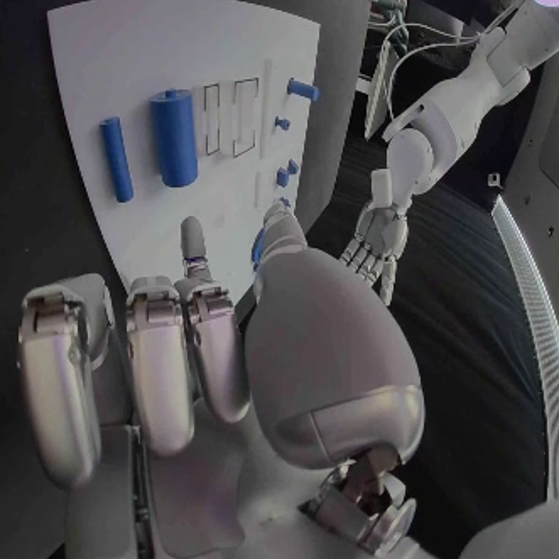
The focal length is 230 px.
the spot at x=404, y=311 camera depth = 102.0 cm.
farthest of the cylinder at pixel x=173, y=137 and the spot at x=424, y=119 = The spot at x=424, y=119.
farther item, the spot at x=61, y=215 vs the spot at x=363, y=171 = The spot at x=363, y=171.
camera-to-spot at x=426, y=130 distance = 31.2 cm.
the cylinder at pixel x=173, y=137 to the spot at x=363, y=171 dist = 201.5 cm.
the spot at x=242, y=85 depth from viewpoint = 19.2 cm.
